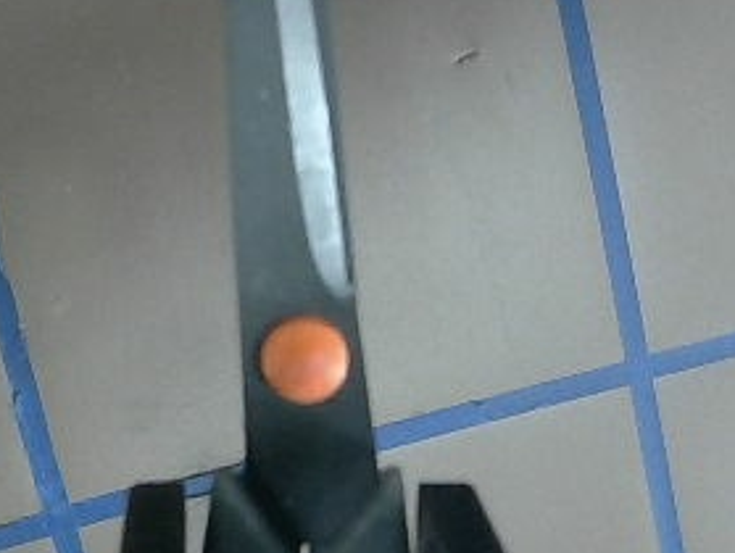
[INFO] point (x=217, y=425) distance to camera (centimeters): 46.7
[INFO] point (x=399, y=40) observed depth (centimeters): 47.0
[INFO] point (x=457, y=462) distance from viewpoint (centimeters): 49.3
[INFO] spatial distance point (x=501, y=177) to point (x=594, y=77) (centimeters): 5.4
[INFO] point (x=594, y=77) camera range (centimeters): 49.1
